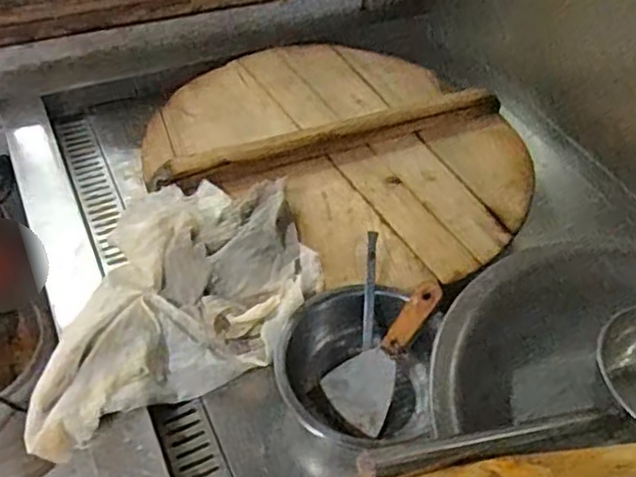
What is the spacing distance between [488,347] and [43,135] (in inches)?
35.66

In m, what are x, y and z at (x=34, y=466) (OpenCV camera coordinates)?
(-0.609, 0.490, 1.406)

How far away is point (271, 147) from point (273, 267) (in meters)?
0.212

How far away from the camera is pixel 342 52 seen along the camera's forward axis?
3.872 ft

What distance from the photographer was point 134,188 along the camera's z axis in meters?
1.041

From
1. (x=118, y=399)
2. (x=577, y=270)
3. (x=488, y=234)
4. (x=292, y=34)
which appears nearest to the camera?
(x=118, y=399)

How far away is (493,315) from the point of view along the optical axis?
28.83 inches

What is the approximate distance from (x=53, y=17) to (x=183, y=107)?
0.312 m

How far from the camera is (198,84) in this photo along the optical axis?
109.4 cm

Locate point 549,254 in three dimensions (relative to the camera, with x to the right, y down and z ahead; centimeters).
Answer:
(26.5, 1.9, 73.7)

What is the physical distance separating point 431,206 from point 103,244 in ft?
1.474

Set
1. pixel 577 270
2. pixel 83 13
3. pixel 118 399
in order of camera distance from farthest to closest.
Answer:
pixel 83 13, pixel 577 270, pixel 118 399

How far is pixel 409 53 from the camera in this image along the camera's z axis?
1377 mm

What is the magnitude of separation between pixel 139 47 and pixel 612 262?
89.7 centimetres

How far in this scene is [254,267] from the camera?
800mm

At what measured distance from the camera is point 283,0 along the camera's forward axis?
126.3cm

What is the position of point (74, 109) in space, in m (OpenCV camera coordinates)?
(-0.440, -0.234, 1.183)

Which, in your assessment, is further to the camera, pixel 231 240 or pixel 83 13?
pixel 83 13

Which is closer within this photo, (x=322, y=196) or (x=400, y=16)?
(x=322, y=196)

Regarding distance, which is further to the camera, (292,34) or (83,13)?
(292,34)

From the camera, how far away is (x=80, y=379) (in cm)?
69.2

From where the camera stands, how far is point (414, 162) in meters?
0.957

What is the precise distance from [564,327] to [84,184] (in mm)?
741
